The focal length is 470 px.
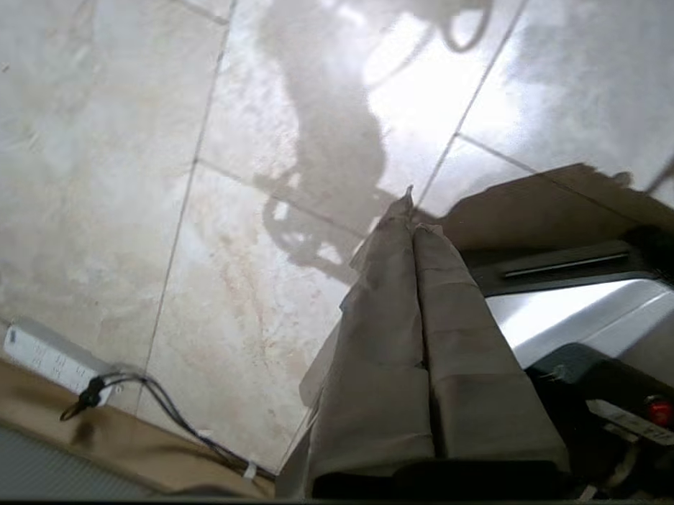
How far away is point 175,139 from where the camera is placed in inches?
32.11

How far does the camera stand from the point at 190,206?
0.870 metres

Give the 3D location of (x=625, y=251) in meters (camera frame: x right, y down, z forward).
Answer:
(0.288, -0.001, 0.446)

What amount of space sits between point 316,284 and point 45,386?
0.871 metres

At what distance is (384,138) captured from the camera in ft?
2.340

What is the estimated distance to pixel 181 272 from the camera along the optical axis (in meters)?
0.948

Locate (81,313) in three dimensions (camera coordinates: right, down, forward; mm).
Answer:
(-574, 138, 1082)

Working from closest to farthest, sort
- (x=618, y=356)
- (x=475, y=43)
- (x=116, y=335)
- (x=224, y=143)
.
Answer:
(x=618, y=356), (x=475, y=43), (x=224, y=143), (x=116, y=335)

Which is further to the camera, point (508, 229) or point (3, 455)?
point (3, 455)

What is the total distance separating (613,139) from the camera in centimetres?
61.8

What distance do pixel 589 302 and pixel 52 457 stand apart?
1.306 metres

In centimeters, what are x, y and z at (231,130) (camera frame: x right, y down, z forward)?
(-17.3, -20.0, 77.9)

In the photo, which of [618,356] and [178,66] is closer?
[618,356]

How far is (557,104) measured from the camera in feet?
2.032

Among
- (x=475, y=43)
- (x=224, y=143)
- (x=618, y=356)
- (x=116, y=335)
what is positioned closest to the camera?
(x=618, y=356)

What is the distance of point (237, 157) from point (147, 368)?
592 mm

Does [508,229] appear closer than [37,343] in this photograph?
Yes

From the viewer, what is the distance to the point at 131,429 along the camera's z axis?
48.94 inches

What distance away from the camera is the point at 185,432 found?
1.176 m

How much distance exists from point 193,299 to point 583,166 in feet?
2.487

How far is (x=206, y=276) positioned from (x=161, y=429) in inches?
20.48

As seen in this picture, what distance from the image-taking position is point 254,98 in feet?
2.437

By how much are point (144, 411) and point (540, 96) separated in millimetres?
1121
